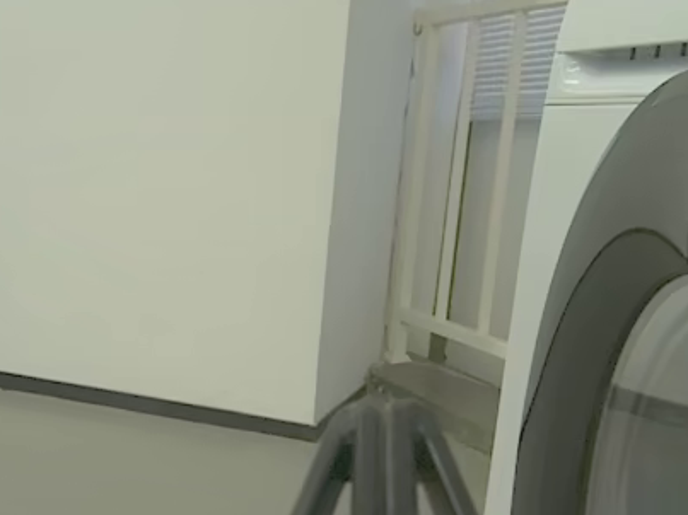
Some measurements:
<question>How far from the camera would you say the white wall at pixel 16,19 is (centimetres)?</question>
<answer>179.3</answer>
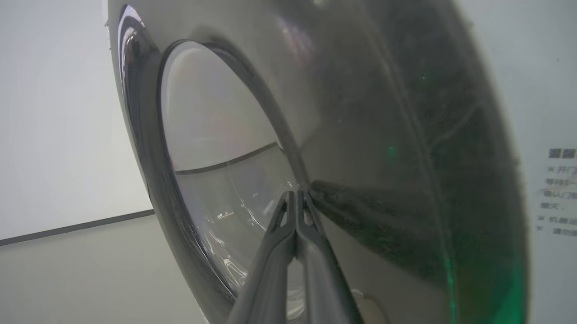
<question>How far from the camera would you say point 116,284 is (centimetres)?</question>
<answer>78.6</answer>
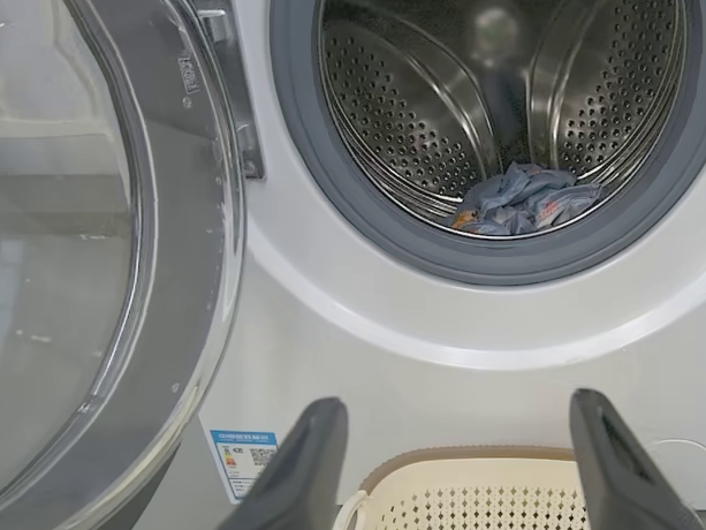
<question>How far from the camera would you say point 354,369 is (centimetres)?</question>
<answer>49.5</answer>
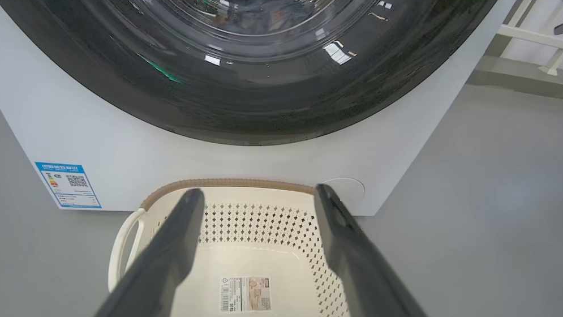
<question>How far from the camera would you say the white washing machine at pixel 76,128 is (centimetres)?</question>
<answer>32.1</answer>
